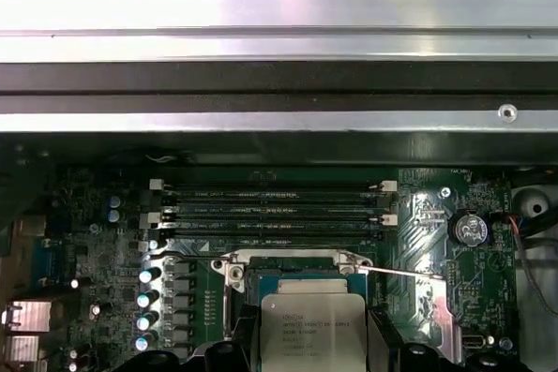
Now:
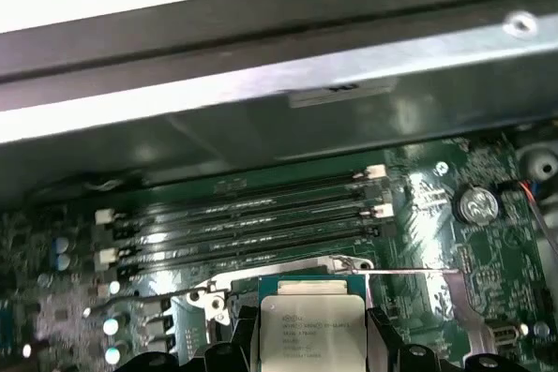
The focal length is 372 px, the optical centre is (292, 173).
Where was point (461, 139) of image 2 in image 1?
[467, 170]
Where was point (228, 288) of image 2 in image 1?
[247, 262]
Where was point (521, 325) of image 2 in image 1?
[489, 336]
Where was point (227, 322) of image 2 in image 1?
[242, 290]
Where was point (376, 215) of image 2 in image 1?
[382, 222]
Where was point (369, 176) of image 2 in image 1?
[383, 189]
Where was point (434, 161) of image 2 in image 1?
[440, 185]
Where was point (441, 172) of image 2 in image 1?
[444, 196]
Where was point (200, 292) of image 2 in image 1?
[223, 262]
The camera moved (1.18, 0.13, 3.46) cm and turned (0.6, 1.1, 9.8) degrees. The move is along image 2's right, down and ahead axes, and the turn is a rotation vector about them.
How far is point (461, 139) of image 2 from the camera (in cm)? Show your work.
In image 1: (467, 170)
Lens distortion: small
Corrected for the turn = (467, 170) rotated by (-0.6, -1.1, -9.8) degrees = (456, 145)
Disparity in y = 145 - 139 = 6 px, too small to triangulate
Estimated depth ≈ 21.0 cm
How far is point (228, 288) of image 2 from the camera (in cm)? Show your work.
In image 1: (247, 262)
Lens distortion: small
Corrected for the turn = (247, 262) rotated by (-0.6, -1.1, -9.8) degrees = (256, 273)
Disparity in x = 256 - 228 = 28 px
Pixels from centre = 256 - 292 = -36 px
Depth = (focal length × move right - pixels from centre × move ahead) / disparity = (372 × 1.18 - (-36) × 3.46) / 28 = (438.96 - (-124.56)) / 28 = 563.52 / 28 = 20.1 cm
